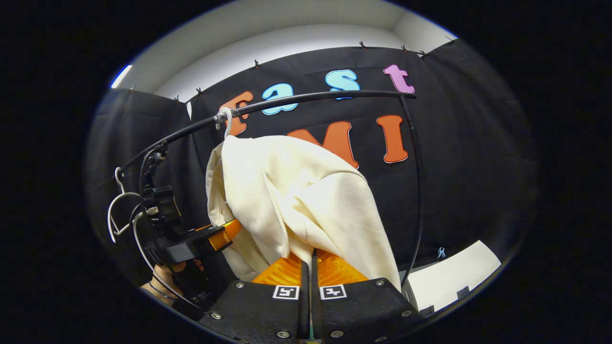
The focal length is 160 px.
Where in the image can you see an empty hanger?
(116, 215)

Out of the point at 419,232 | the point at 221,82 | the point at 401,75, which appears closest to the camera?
the point at 419,232

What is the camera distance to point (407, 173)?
0.789 meters

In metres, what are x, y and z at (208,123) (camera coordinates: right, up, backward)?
(-0.201, 0.120, -0.243)

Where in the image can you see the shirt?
(296, 200)

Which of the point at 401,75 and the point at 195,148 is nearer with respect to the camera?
the point at 401,75

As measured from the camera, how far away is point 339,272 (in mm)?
89

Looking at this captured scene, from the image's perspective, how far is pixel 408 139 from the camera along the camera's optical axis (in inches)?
30.17

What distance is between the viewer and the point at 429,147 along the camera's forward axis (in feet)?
2.478

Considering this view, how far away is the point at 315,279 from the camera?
0.083 metres

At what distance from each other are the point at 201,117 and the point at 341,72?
44.54 inches

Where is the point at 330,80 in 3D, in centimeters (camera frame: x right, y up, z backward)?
(14.4, 69.0, -78.7)

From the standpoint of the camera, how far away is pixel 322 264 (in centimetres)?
10.4

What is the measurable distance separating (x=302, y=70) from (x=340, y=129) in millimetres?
557

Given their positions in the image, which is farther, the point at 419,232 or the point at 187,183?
the point at 187,183

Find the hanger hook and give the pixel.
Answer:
(225,119)

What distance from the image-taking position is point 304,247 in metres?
0.121

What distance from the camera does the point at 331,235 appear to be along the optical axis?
12.5 cm

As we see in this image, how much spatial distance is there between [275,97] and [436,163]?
119.2cm

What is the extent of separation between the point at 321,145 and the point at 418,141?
569 millimetres

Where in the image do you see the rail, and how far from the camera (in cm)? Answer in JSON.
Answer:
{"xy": [325, 97], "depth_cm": 26.8}
